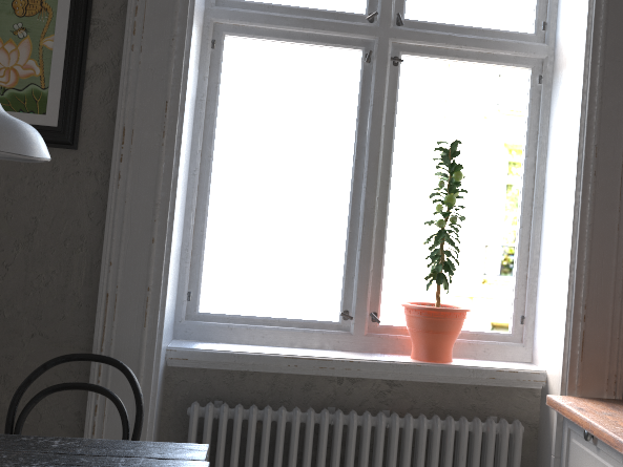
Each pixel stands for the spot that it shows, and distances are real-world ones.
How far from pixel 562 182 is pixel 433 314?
2.20ft

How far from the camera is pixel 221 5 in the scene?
3485mm

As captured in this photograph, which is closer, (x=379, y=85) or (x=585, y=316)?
(x=585, y=316)

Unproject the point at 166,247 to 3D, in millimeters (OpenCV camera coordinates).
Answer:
(-468, 42, 3092)

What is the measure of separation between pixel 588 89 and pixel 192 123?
1.42m

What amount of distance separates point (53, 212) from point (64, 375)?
52 centimetres

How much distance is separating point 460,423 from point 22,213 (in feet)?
5.36

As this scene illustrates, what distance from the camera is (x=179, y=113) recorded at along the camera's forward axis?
10.1ft

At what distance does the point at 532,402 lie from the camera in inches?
133

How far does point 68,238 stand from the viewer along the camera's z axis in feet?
10.1

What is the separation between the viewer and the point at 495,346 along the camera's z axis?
352 centimetres

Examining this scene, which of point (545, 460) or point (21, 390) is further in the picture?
point (545, 460)

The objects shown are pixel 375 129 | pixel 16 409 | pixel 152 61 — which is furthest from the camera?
pixel 375 129

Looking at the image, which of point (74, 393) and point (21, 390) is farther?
point (74, 393)

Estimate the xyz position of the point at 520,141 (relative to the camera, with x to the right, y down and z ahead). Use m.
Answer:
(1.64, -0.72, 7.15)

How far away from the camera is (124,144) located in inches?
120

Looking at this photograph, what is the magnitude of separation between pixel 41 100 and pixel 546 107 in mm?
1832

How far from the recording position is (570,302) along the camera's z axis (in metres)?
3.16

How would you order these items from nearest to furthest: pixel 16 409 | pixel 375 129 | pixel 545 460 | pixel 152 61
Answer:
pixel 16 409 < pixel 152 61 < pixel 545 460 < pixel 375 129

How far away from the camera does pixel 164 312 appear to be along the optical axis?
3.09 m

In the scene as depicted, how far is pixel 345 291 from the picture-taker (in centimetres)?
352

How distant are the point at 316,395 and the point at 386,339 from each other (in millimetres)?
351

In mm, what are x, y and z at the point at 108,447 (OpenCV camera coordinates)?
(-531, 564, 2561)
